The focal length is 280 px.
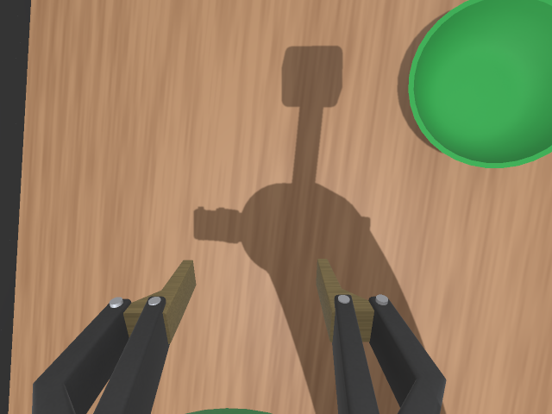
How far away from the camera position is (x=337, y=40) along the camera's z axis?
7.49 inches

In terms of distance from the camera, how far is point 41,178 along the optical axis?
226mm

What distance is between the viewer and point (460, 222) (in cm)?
18.6

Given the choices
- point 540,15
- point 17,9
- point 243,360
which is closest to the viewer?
point 540,15

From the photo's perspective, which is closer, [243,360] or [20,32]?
[243,360]

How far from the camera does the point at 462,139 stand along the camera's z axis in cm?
17.8

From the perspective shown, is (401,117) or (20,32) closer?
(401,117)

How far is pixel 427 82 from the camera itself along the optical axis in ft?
0.581

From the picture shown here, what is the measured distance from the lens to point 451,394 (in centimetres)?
19.3

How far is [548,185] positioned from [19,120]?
581 mm

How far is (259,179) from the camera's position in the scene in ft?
0.664

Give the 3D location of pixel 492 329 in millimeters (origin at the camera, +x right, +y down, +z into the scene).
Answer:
(147, 83, 187)

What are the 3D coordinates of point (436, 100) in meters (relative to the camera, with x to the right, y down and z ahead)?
(0.105, -0.070, 0.180)

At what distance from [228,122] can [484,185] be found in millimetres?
181

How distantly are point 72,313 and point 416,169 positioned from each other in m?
0.290

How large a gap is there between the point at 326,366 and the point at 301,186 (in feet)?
0.437

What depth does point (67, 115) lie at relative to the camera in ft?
0.721
